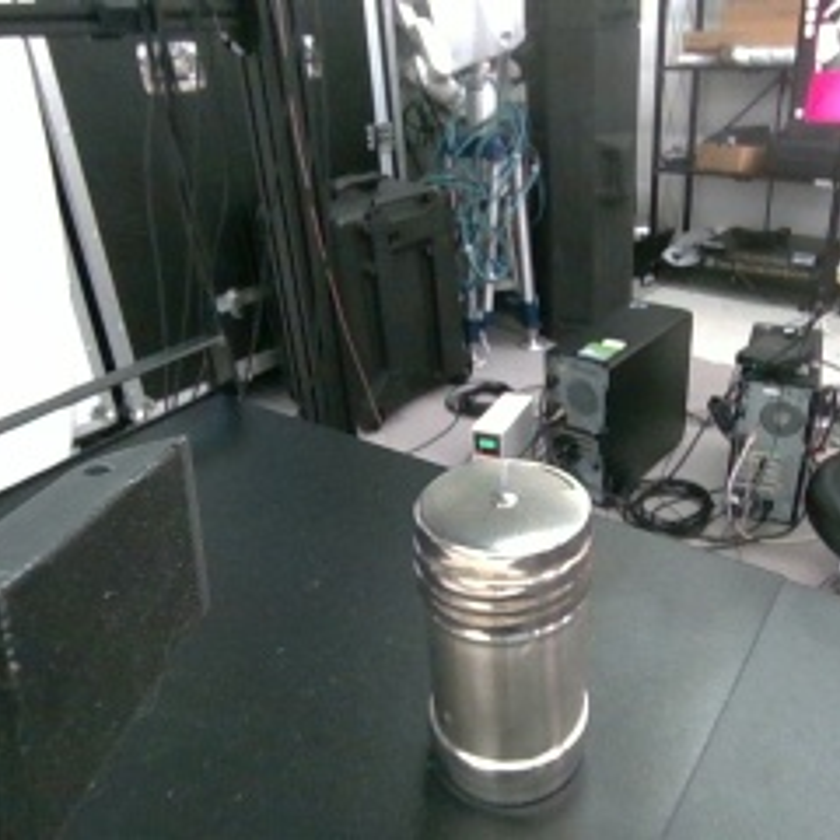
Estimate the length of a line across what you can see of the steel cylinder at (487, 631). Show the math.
True size ≈ 3.6 cm
Opposite edges: (428, 631), (586, 631)
Size in the image = 586 - 428 = 158 px
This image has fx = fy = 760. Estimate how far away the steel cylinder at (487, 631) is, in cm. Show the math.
Depth = focal length * true size / size in the image = 760 * 3.6 / 158 = 17.3 cm
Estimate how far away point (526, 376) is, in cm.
236.5
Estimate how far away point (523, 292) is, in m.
2.469
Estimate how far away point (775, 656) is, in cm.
23.4
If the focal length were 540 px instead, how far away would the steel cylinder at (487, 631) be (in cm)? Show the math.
Depth = focal length * true size / size in the image = 540 * 3.6 / 158 = 12.3 cm
